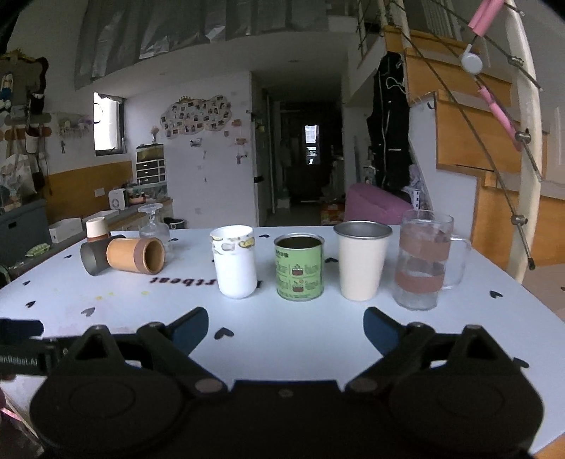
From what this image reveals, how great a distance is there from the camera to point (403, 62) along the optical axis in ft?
2.459

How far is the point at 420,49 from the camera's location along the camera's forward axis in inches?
27.07

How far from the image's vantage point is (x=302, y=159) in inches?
168.18

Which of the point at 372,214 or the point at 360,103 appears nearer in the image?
the point at 372,214

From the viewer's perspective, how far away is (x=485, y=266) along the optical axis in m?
0.410

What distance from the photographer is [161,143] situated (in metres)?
2.676

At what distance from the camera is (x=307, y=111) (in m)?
3.995

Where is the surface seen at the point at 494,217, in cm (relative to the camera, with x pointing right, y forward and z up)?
(48.5, 47.6, 6.5)

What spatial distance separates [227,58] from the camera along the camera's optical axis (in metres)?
1.901

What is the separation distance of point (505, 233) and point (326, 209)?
2476 millimetres

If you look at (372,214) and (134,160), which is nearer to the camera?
(372,214)

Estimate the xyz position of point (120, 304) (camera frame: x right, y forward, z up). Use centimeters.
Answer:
(-26.4, 34.4, -9.3)

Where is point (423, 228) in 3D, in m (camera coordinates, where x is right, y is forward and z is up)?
(0.160, 0.283, 0.019)

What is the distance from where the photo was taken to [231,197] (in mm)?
2841

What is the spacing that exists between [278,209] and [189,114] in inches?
80.12

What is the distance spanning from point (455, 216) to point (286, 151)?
12.977ft

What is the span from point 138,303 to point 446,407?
40.9cm

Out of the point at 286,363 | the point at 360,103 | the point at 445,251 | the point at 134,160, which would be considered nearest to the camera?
the point at 286,363

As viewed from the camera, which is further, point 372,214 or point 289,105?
point 289,105

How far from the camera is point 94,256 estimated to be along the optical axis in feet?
1.368

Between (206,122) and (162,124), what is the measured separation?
0.571m

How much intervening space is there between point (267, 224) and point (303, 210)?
848 millimetres

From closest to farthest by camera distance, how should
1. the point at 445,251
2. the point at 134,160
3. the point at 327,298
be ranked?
the point at 445,251, the point at 327,298, the point at 134,160
